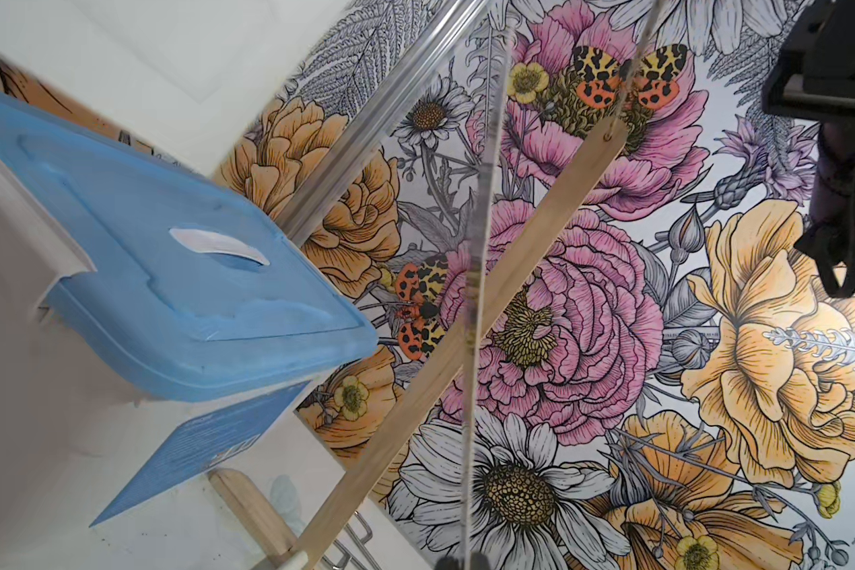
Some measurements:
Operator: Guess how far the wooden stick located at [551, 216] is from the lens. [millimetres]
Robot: 368 millimeters
